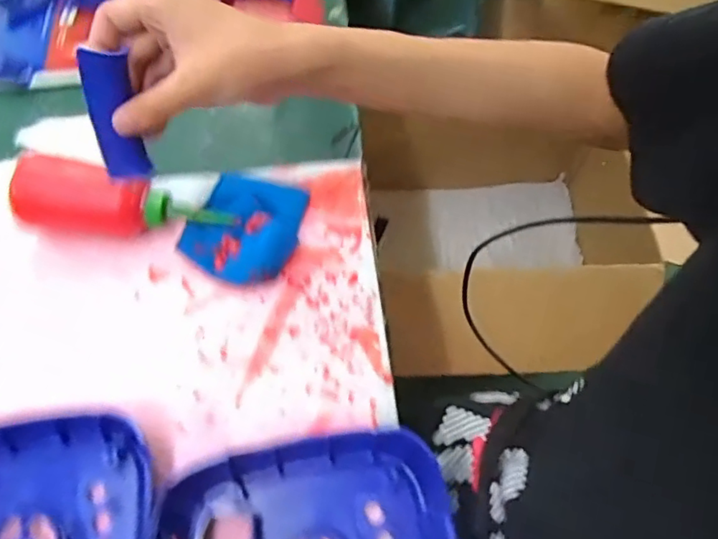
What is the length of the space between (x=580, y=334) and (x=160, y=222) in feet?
2.323

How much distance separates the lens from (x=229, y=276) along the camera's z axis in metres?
0.434

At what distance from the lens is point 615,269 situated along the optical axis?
89.7 centimetres

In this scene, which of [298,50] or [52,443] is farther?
[52,443]

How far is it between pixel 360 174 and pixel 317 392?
0.621 feet

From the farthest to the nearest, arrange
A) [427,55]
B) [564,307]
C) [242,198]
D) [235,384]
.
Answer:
1. [564,307]
2. [242,198]
3. [235,384]
4. [427,55]

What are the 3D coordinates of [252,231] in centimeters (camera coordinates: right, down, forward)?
(-8.6, -3.1, 44.1)

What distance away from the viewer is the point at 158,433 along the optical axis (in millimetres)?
382

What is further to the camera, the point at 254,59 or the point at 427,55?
the point at 427,55

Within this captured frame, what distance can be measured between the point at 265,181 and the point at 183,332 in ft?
0.467

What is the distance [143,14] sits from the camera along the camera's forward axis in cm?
31.6

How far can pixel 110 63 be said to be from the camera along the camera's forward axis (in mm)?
308

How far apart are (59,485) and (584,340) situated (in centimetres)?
77.5

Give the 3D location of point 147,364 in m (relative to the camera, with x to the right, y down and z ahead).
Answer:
(-0.159, 0.071, 0.411)

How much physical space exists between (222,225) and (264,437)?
167 millimetres

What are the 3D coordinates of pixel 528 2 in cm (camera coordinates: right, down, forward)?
(33.5, -53.0, 108.6)

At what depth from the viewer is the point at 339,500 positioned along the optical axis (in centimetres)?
36.9

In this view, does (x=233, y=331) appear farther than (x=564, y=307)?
No

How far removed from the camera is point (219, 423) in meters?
0.390

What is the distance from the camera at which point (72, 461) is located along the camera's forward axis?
14.75 inches

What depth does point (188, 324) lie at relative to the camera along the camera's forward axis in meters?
0.426

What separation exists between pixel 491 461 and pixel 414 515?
0.129m

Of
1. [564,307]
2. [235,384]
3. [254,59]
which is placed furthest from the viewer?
[564,307]
